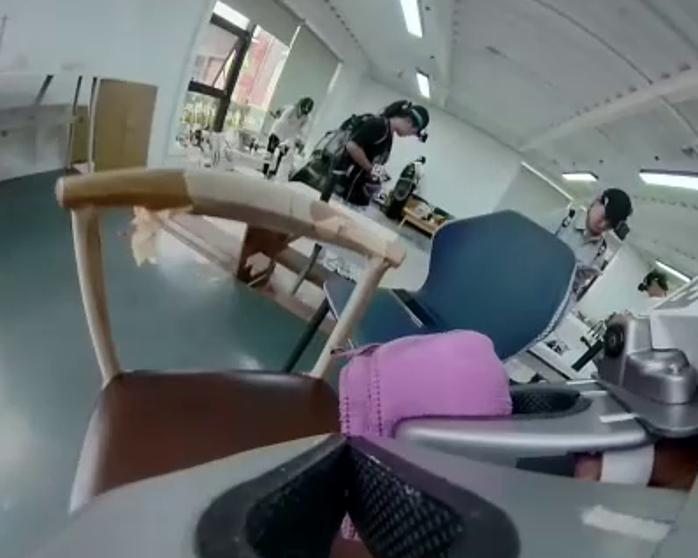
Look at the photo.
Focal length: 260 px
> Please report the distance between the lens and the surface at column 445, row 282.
0.79m
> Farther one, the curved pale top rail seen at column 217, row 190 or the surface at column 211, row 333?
the surface at column 211, row 333
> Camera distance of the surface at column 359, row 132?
1.62m
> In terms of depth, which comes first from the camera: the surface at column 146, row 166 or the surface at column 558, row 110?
the surface at column 146, row 166
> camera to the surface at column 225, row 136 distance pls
3.24m
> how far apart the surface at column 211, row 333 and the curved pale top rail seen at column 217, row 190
0.79m
